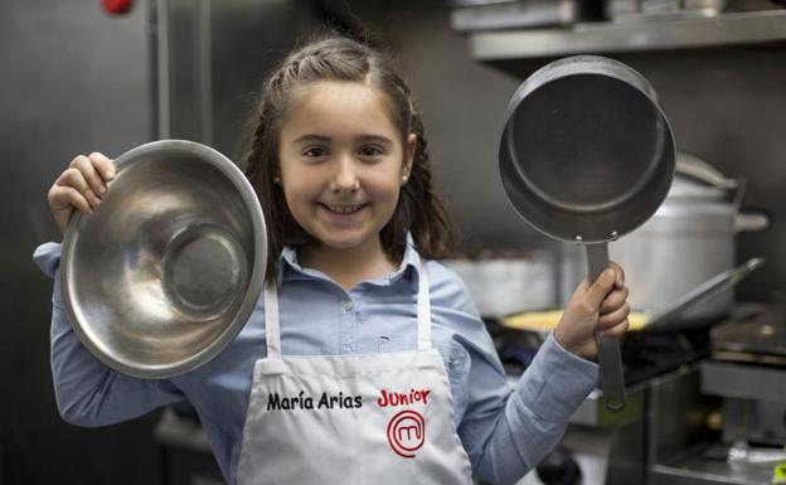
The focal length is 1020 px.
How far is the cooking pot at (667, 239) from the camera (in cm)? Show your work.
Edges: (562, 302), (770, 220)
Physical size ≈ 38.7 cm
Size in pixels = √((770 - 562)² + (302 - 220)²) = 224 px
Depth = focal length × physical size / size in pixels = 1020 × 38.7 / 224 = 176.2 cm
